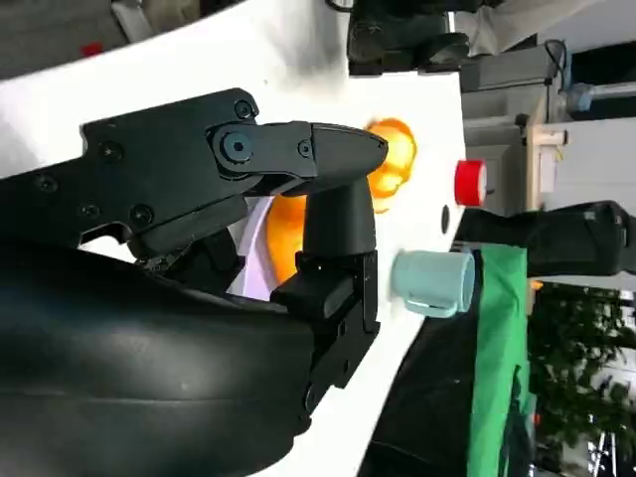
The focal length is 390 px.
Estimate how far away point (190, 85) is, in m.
0.222
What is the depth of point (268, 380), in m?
0.071
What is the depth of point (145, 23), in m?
0.957
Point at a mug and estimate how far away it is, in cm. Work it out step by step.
Location: (432, 281)
Edge pixels: (390, 282), (473, 286)
Apparent size = √((473 − 390)² + (286 − 282)²) = 83 px
True size ≈ 11.3 cm
Depth = focal length × true size / apparent size = 390 × 11.3 / 83 = 53.1 cm
